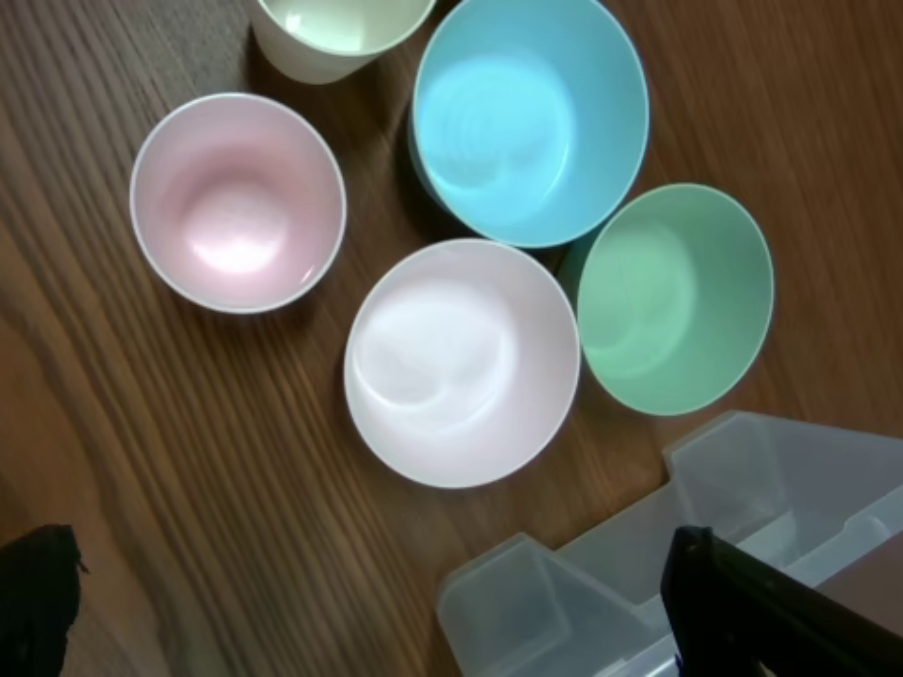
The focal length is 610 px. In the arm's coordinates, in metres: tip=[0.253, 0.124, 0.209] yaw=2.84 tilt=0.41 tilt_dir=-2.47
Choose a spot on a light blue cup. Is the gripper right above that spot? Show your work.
Light blue cup: pixel (531, 106)
Going straight down, the gripper lands at: (268, 353)
Gap right in the picture ≈ 0.140 m
Gap up in the picture ≈ 0.130 m
Picture right, in the arm's axes = (cos(yaw), sin(yaw)) = (cos(2.84), sin(2.84)) = (-0.955, 0.297)
Picture up, in the arm's axes = (-sin(yaw), cos(yaw)) = (-0.297, -0.955)
Move = gap right × picture right + gap up × picture up = 0.140 × (-0.955, 0.297) + 0.130 × (-0.297, -0.955) = (-0.172, -0.083) m
Goal = tip + move = (0.253, 0.124) + (-0.172, -0.083) = (0.081, 0.041) m
Length of the move = √((-0.172)² + (-0.083)²) = 0.191 m
Lined up (within 0.02 m)? 0.191 ≥ 0.02, so no
